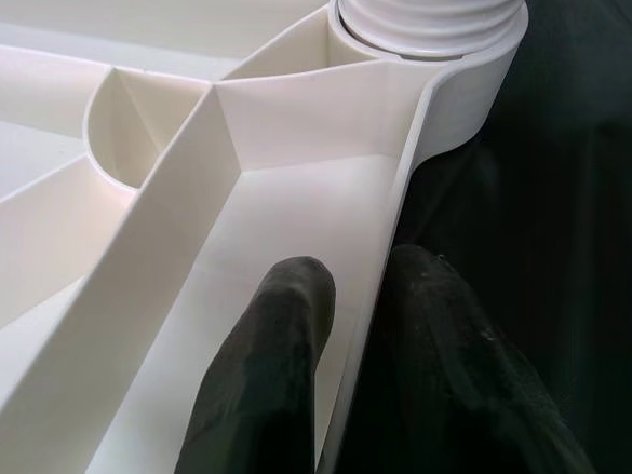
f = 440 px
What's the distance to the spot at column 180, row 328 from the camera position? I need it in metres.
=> 0.125
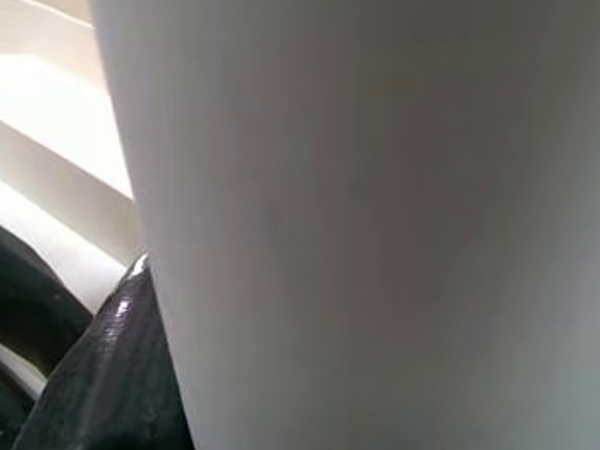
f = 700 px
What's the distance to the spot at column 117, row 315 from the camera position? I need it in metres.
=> 0.070
